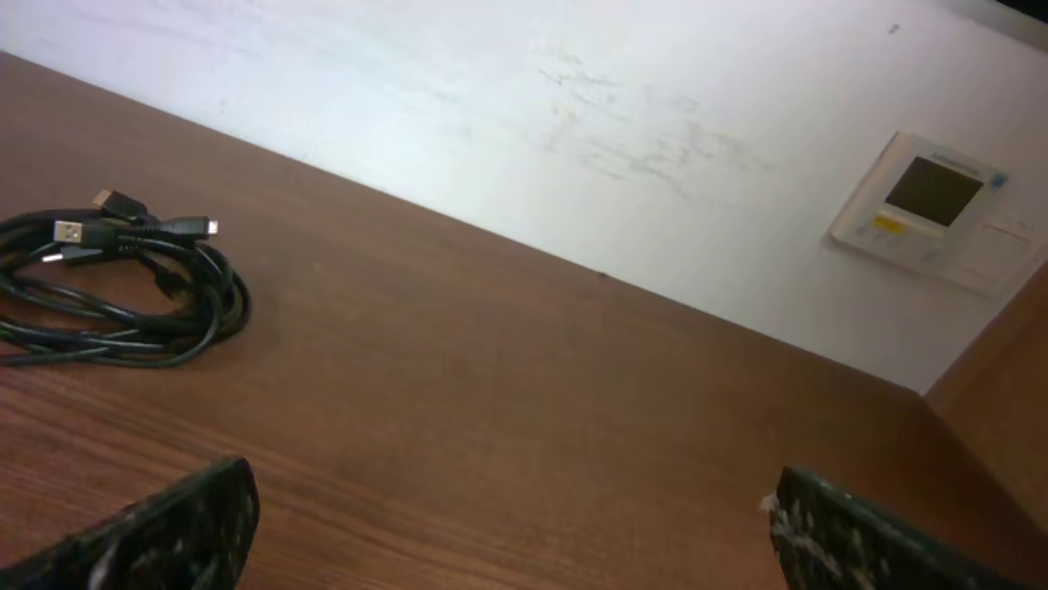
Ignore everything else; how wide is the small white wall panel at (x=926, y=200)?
about 12.6 cm
